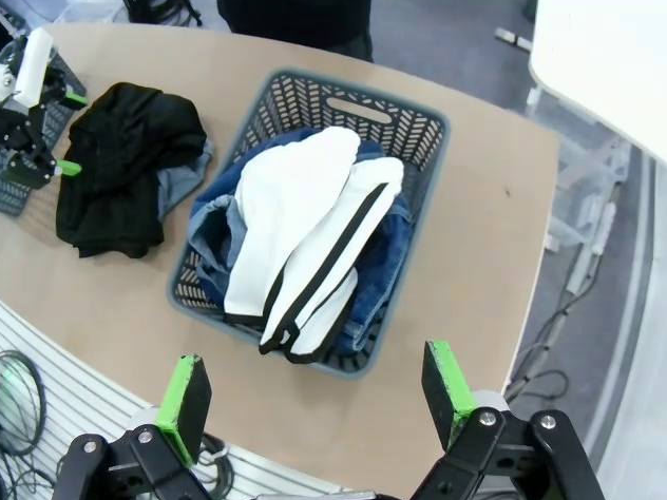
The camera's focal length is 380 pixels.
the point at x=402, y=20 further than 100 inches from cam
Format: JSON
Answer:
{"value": false}
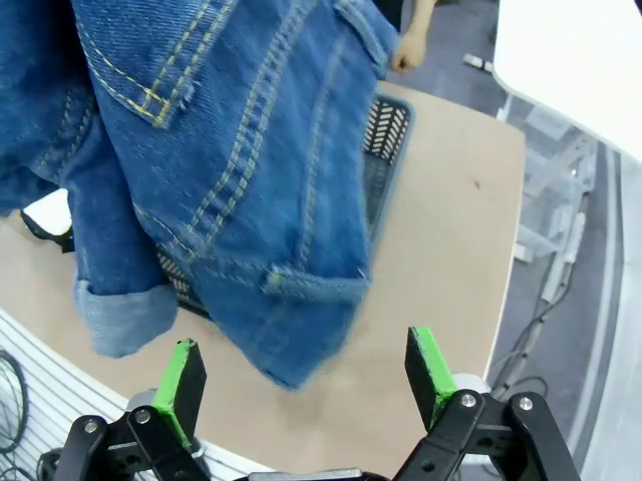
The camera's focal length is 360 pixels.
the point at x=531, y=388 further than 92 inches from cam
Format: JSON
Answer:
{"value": false}
